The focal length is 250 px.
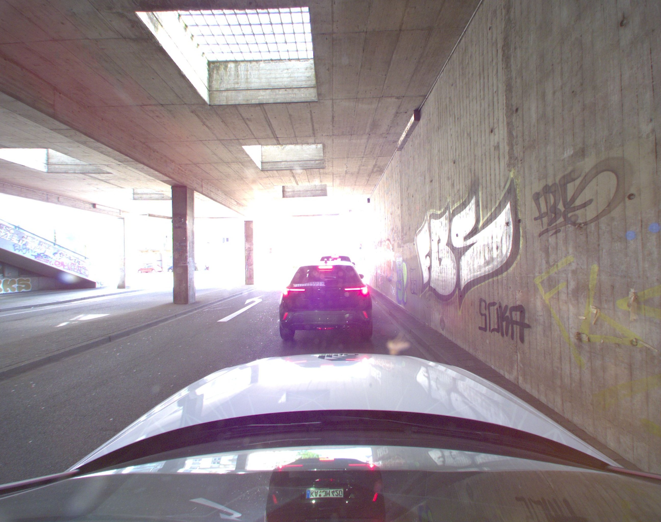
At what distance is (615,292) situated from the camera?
1793mm

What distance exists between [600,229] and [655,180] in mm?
426

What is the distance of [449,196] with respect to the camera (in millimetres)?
4318

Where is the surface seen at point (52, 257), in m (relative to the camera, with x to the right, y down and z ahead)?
(-15.05, -0.13, 13.18)

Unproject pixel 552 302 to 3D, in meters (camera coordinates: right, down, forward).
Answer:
(2.05, 0.40, 2.33)

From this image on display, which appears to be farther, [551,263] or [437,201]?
[437,201]

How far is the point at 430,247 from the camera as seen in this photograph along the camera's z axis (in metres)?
5.23

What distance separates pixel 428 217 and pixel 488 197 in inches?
81.5

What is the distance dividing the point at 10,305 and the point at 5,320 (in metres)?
4.00

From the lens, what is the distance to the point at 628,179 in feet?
5.65

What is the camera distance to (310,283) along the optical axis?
4508 mm

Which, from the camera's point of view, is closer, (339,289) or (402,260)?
(339,289)

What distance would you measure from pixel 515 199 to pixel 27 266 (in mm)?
21165

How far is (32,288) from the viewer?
45.2 ft

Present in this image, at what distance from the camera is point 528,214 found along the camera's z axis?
2594mm

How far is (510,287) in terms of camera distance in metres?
2.88

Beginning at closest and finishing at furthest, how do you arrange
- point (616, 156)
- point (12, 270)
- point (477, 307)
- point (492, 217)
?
point (616, 156) < point (492, 217) < point (477, 307) < point (12, 270)

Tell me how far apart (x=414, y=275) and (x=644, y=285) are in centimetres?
465

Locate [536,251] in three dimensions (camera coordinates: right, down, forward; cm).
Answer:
(205, -8, 251)

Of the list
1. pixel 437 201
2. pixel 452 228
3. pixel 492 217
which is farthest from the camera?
pixel 437 201

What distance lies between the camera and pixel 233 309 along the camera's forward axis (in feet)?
26.2

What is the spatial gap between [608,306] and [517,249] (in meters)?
1.00

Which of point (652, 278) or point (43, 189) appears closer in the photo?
point (652, 278)
